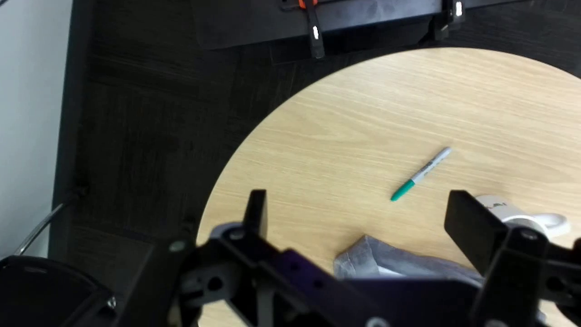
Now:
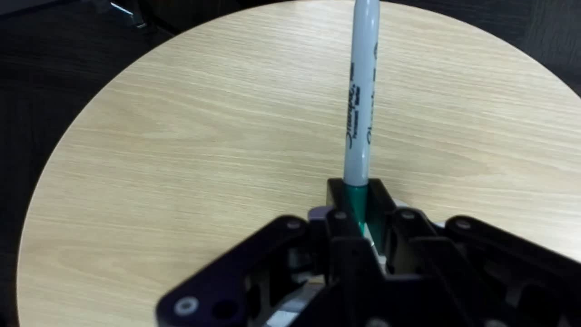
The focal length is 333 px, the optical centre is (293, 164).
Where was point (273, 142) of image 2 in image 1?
[410, 148]
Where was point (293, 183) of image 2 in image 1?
[420, 179]
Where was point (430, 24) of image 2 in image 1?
[539, 71]
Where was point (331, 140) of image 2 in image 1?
[454, 149]
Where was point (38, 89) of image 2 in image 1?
[138, 87]
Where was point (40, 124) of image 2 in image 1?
[137, 117]
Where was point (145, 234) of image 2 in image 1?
[300, 210]
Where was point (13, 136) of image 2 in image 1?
[112, 126]
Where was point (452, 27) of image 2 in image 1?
[555, 74]
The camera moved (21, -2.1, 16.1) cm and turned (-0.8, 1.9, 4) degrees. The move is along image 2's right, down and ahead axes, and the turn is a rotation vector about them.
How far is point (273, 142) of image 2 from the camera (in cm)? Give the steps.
In image 1: (410, 148)
Lens distortion: small
Corrected for the turn = (410, 148) rotated by (0.8, -1.9, -4) degrees = (396, 136)
Disparity in x = 396 − 273 = 123 px
Pixels from centre = 396 − 293 = 103 px
Depth = (focal length × move right − pixels from centre × move ahead) ÷ disparity = (333 × 21 − 103 × 16.1) ÷ 123 = (6993 − 1658.3) ÷ 123 = 5334.7 ÷ 123 = 43.4 cm
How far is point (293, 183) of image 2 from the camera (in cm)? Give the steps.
In image 1: (420, 179)
Lens distortion: small
Corrected for the turn = (420, 179) rotated by (0.8, -1.9, -4) degrees = (408, 166)
Disparity in x = 408 − 293 = 115 px
Pixels from centre = 408 − 293 = 115 px
Depth = (focal length × move right − pixels from centre × move ahead) ÷ disparity = (333 × 21 − 115 × 16.1) ÷ 115 = (6993 − 1851.5) ÷ 115 = 5141.5 ÷ 115 = 44.7 cm
